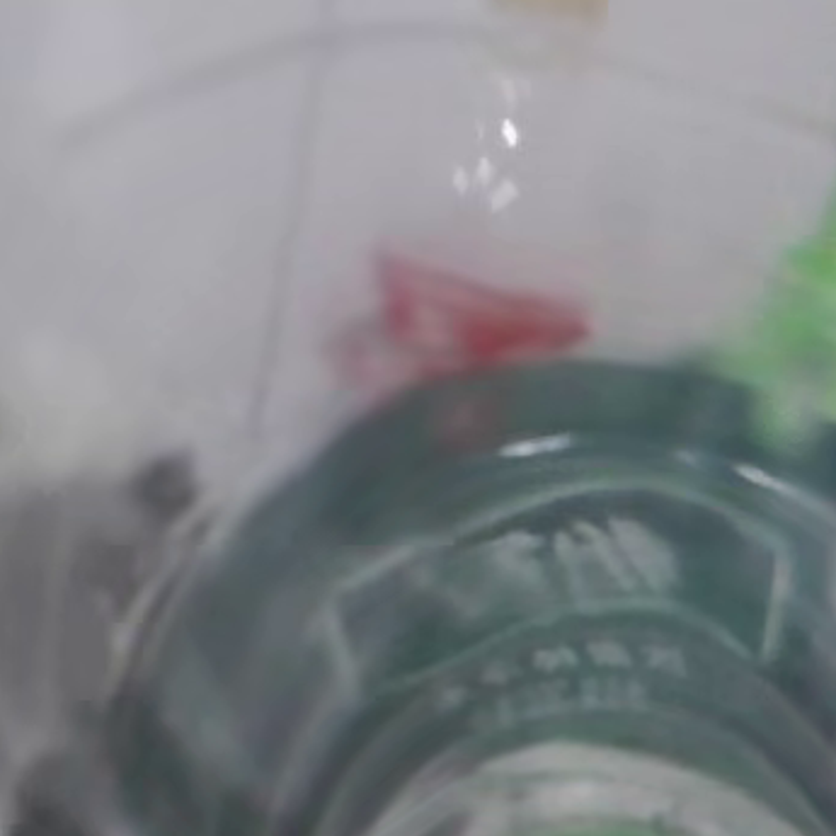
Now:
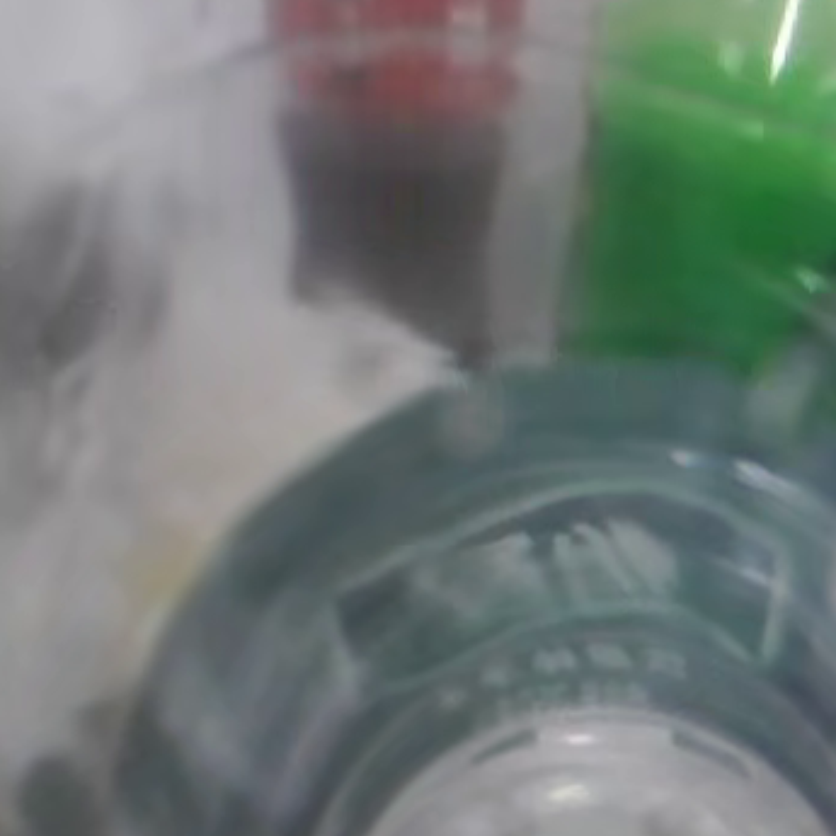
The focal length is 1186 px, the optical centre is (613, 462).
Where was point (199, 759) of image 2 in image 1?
on the gripper
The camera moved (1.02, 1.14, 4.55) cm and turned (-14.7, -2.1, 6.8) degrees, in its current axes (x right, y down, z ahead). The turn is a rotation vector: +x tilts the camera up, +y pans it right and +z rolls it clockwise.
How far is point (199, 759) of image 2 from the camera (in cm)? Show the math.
In image 1: it moves with the camera, so can't triangulate
Depth by eye ≈ 9.1 cm
